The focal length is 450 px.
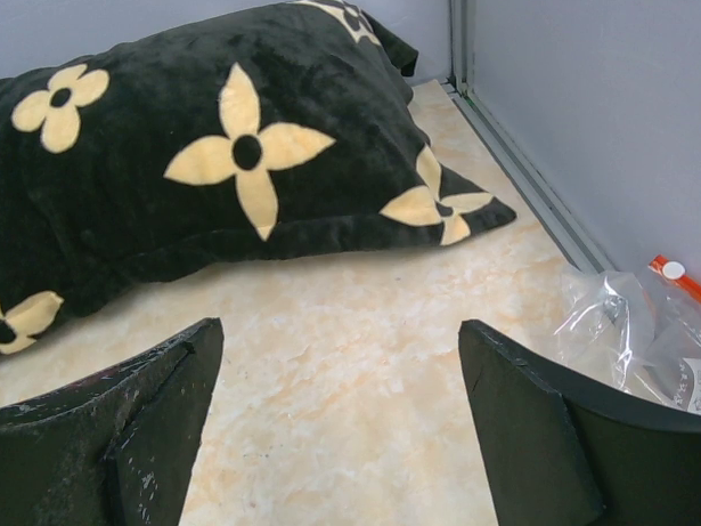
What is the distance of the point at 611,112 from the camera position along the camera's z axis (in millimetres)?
405

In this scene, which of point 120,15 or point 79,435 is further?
point 120,15

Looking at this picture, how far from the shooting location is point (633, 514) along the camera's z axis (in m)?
0.065

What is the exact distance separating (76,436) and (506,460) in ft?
0.298

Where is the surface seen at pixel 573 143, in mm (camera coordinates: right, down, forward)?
(241, -129, 478)

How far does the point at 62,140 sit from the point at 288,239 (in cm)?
24.0

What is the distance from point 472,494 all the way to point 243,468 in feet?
0.652

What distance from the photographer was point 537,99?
526 mm

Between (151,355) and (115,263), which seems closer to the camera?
(151,355)

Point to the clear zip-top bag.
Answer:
[636,330]

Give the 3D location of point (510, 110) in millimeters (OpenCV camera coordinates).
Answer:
(216, -206, 601)

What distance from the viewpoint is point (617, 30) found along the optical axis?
0.369m

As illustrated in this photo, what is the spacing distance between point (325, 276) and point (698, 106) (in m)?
0.362

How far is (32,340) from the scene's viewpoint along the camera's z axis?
501mm

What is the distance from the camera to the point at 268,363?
1.501 ft

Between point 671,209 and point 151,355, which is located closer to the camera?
point 151,355

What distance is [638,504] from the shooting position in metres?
0.063

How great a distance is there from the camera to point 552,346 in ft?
1.341
